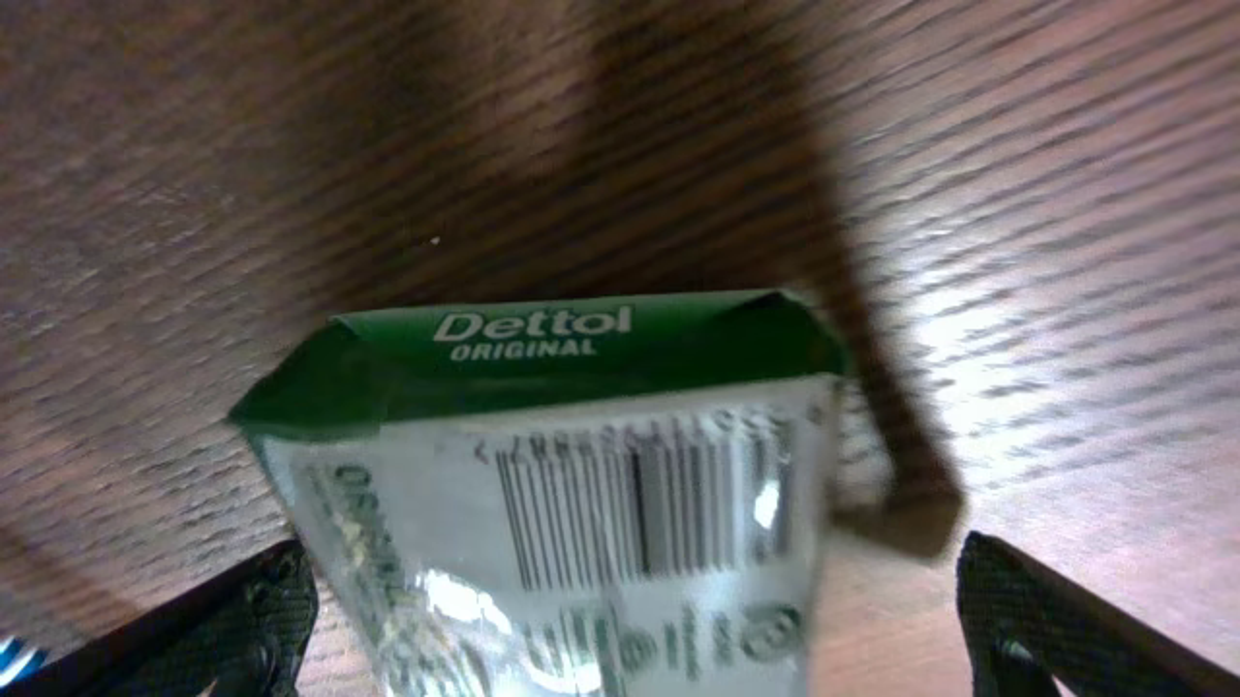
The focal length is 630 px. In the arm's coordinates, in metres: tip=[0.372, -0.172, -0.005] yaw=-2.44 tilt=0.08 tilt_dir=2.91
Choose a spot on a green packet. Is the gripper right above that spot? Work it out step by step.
Green packet: pixel (549, 463)
Going straight down, the gripper lands at: (612, 552)
Error right in the image ~ -0.006 m
Error up in the image ~ 0.042 m
Image right, in the arm's axes = (cos(yaw), sin(yaw)) = (cos(-2.44), sin(-2.44)) = (-0.764, -0.645)
Image up, in the arm's axes = (-sin(yaw), cos(yaw)) = (0.645, -0.764)
Move = error right * image right + error up * image up = -0.006 * (-0.764, -0.645) + 0.042 * (0.645, -0.764) = (0.032, -0.028) m
New position = tip + move = (0.372, -0.172) + (0.032, -0.028) = (0.404, -0.200) m
Distance to move = sqrt(0.032**2 + (-0.028)**2) = 0.043 m
Lined up (within 0.02 m)? 0.043 >= 0.02, so no
